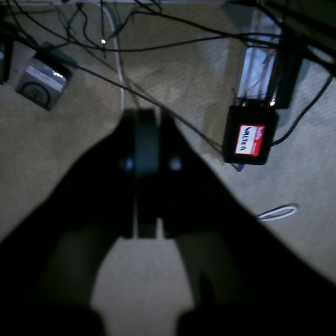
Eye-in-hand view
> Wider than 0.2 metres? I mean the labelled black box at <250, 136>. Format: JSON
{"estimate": false}
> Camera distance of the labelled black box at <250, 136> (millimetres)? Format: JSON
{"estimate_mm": 578}
